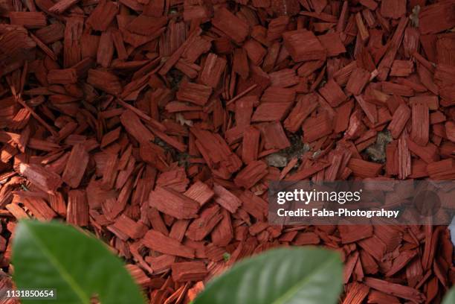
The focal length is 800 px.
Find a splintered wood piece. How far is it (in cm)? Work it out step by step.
Location: (166, 245)
Opposite edges: (143, 236), (193, 255)
Size in the image = √((193 - 143)² + (255 - 236)²) = 53 px
Physical size ≈ 4.8 cm
Distance = focal length · physical size / size in the image = 800 · 4.8 / 53 = 72.5 cm
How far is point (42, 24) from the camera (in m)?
0.739
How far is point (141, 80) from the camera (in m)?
0.744
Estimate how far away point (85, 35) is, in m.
0.745
